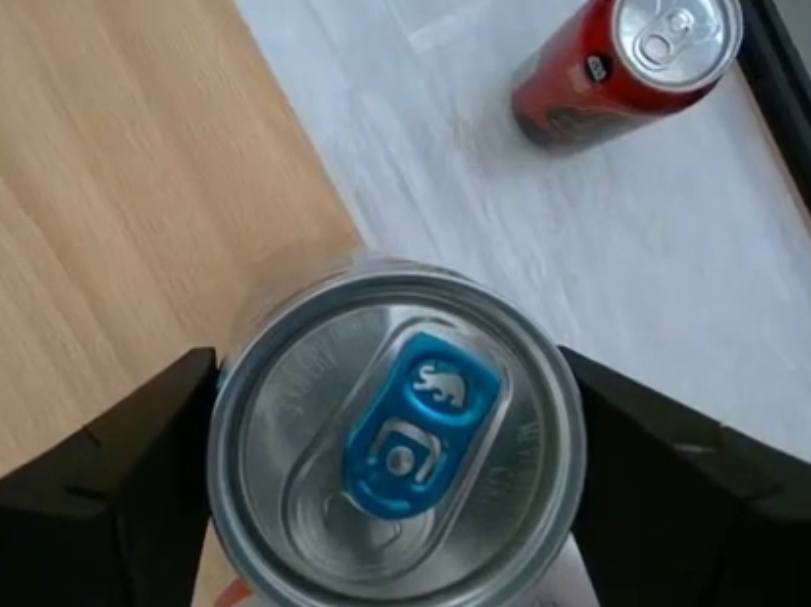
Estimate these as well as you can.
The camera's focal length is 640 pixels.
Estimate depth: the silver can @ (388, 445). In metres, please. 0.084 meters
